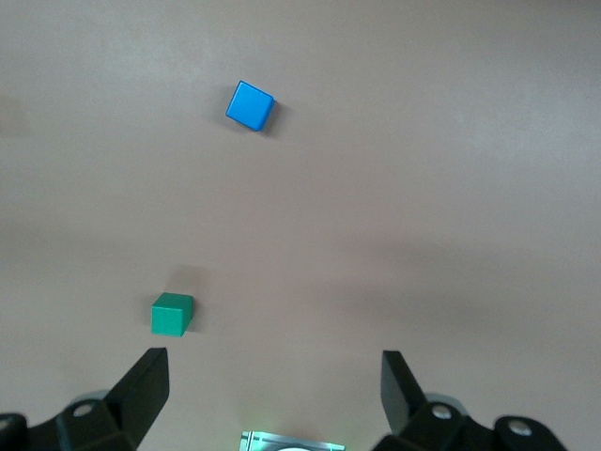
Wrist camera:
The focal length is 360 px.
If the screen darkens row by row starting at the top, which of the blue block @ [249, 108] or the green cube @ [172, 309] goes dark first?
the blue block
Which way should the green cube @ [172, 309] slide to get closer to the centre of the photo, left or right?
right
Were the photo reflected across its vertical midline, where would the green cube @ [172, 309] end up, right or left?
right
